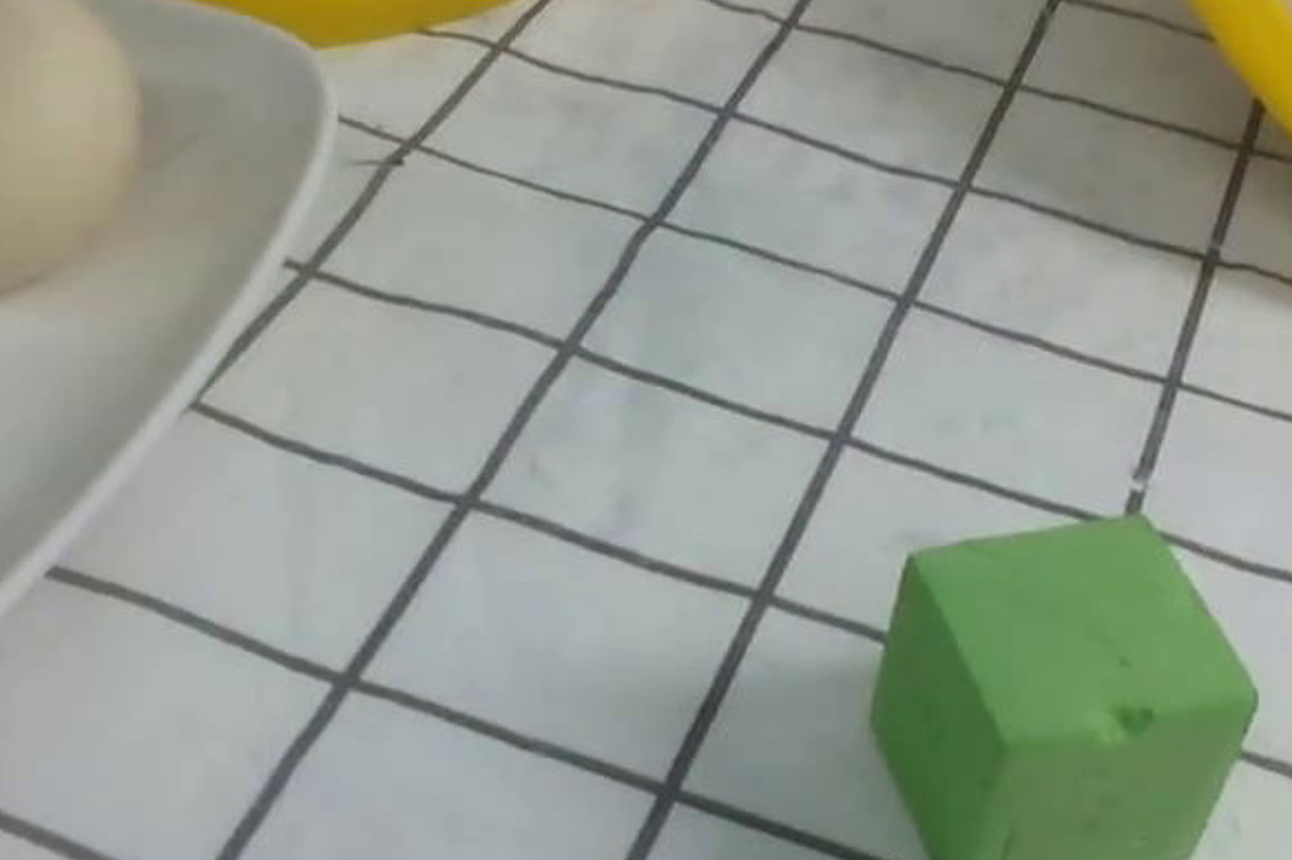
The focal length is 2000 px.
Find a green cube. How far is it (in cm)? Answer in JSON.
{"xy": [1067, 697], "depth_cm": 24.2}
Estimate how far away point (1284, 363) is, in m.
0.349
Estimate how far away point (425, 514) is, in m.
0.302
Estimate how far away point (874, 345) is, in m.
0.342
